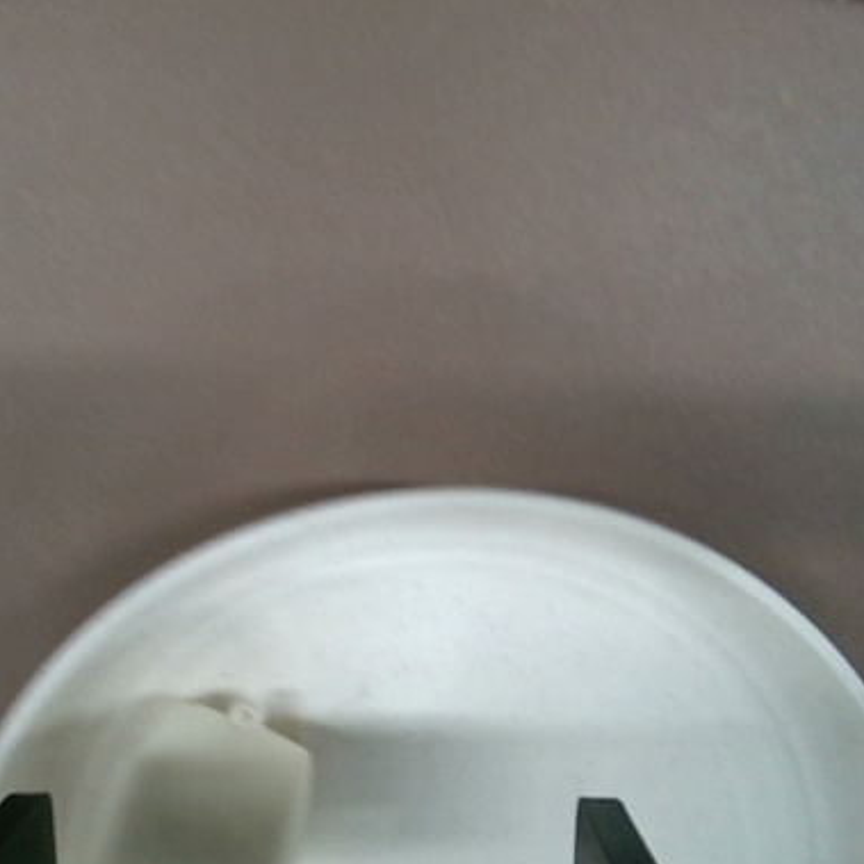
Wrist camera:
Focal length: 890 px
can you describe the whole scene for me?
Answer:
a round white plate or shallow dish sits on a plain brownish-grey surface, with a pale cream object on its left side. two dark gripper tips show at the bottom edge, and the picture is a bit blurry.
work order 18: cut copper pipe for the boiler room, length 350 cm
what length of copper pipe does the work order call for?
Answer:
350 cm
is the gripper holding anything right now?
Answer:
no, there's nothing between its open fingers that it's clearly gripping.
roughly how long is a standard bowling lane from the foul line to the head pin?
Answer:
about 18 metres (60 feet)
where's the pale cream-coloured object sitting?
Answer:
on the white round plate
How far does the spot located at (x=204, y=814) sit from the gripper fingertips, in m?
Answer:
Roughly 0.022 metres.
